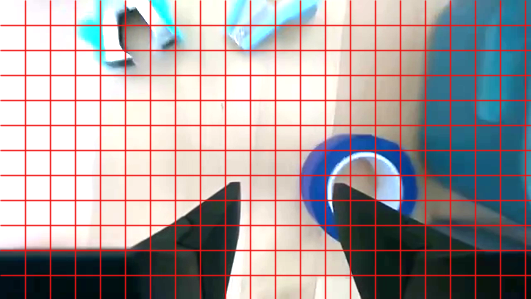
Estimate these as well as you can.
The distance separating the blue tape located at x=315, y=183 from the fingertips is 3.4 cm.
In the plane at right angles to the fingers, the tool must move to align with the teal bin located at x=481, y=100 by 8.4 cm to the right and 3.4 cm up.
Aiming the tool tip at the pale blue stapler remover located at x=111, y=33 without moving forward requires 8.7 cm to the left and 6.2 cm up.
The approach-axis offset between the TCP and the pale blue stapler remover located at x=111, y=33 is 4.8 cm.
